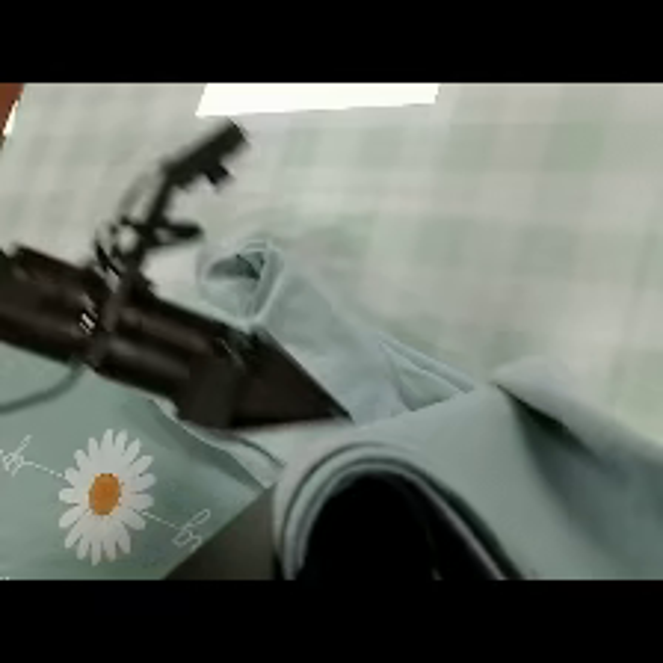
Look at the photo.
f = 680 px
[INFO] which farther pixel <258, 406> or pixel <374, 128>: Pixel <374, 128>
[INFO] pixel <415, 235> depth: 0.511 meters
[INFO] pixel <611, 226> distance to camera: 0.437 meters
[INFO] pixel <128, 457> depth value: 0.618 meters
